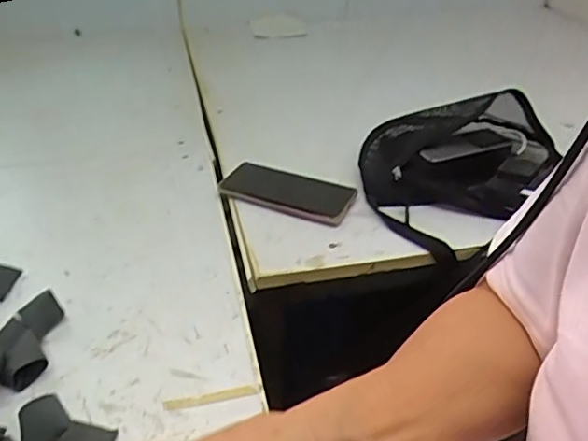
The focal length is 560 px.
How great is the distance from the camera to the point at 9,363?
45.8 cm

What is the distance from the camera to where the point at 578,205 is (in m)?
0.263

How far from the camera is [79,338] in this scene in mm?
500

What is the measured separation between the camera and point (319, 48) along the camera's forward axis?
49.25 inches

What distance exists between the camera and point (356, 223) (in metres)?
0.647

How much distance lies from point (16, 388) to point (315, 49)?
0.965m

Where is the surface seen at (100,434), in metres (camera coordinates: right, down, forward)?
(-0.146, 0.161, 0.419)

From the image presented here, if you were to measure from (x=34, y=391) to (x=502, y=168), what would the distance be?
1.849ft

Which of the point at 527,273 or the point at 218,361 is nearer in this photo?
the point at 527,273

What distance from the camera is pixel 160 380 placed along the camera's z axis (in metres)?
0.467

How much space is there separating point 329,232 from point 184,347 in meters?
0.217

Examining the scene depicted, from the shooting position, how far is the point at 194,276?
1.869 ft

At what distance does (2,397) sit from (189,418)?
6.02 inches

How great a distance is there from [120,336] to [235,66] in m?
0.575

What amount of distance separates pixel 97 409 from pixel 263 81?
27.79 inches

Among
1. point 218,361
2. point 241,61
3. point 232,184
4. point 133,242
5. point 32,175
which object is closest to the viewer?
point 218,361

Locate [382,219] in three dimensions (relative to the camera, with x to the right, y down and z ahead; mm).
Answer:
(104, -2, 656)

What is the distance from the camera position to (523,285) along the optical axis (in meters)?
0.317

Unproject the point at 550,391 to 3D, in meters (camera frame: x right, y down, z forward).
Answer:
(0.115, 0.076, 0.249)

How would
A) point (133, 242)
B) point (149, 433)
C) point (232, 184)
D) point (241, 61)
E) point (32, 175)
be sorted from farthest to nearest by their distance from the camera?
point (241, 61) > point (32, 175) > point (232, 184) > point (133, 242) > point (149, 433)

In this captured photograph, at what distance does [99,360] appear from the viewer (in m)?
0.486

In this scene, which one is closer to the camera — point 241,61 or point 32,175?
point 32,175
